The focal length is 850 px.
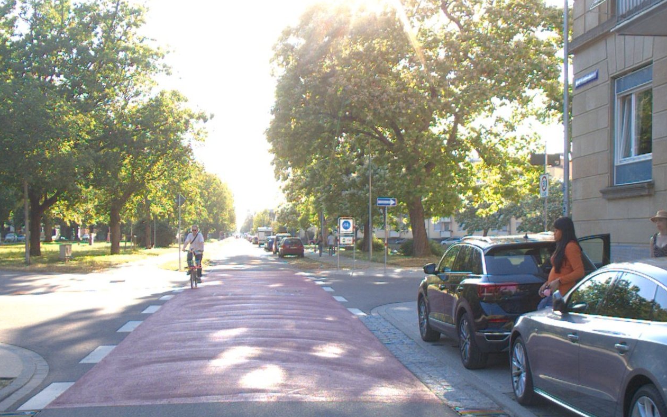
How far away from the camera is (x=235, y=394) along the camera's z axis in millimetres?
8580

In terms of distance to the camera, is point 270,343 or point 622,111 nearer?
point 270,343

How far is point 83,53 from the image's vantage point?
1559 inches

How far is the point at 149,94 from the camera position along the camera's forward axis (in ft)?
159

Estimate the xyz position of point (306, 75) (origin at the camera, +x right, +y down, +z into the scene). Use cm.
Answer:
(-128, -595, 4027)

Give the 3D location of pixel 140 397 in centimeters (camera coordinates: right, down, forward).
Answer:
(-196, 182, 855)

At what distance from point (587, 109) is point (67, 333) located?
11837 mm

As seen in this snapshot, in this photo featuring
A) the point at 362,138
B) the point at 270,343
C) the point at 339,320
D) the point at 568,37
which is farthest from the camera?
the point at 362,138

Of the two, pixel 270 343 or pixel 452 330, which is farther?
pixel 270 343

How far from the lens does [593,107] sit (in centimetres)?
1862

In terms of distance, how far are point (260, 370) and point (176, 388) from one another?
130 cm

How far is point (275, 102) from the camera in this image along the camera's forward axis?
4122 centimetres

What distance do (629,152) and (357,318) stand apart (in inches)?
249

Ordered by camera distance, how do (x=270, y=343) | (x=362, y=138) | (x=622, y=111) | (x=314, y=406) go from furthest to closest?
(x=362, y=138) > (x=622, y=111) > (x=270, y=343) > (x=314, y=406)

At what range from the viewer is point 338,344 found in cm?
1252

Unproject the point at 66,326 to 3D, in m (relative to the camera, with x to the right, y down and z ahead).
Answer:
(-4.67, 1.96, 14.76)

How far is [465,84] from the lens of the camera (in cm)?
3922

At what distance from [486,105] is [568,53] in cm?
2545

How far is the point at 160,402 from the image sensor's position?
828cm

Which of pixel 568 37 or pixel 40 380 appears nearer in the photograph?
pixel 40 380

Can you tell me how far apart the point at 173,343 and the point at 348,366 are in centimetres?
331

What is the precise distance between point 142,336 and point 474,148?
3229 centimetres

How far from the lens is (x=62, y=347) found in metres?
12.2
